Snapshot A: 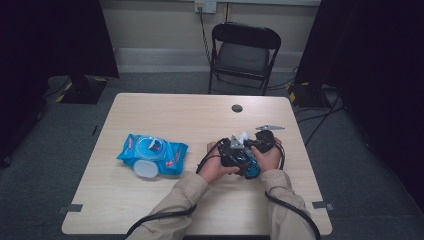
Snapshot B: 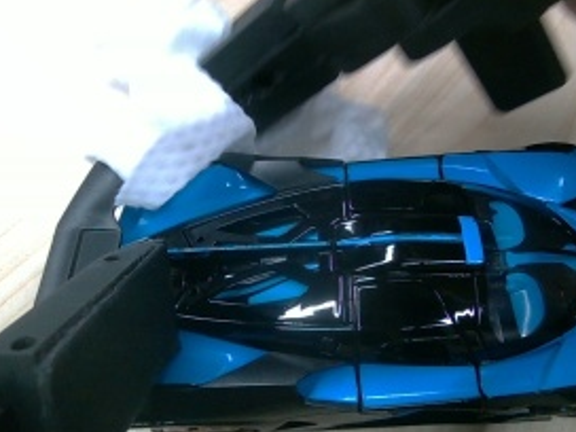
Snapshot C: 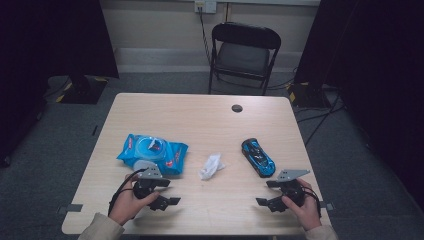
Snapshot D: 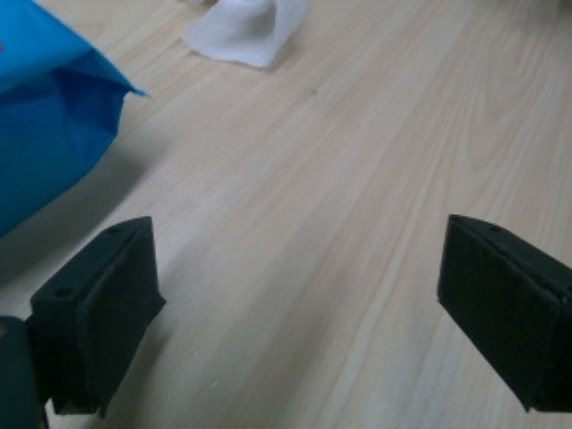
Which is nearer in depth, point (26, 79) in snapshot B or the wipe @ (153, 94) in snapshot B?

The wipe @ (153, 94) in snapshot B.

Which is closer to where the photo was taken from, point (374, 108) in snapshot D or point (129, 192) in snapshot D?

Point (129, 192) in snapshot D.

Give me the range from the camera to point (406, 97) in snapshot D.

195 millimeters.

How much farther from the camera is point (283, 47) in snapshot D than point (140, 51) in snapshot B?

70 millimeters.

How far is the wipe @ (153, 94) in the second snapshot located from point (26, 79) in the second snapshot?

101 millimeters.

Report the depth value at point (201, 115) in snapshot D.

152 millimeters.

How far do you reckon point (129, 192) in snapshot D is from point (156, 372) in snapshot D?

58 millimeters.

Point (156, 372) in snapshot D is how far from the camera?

104 millimeters.

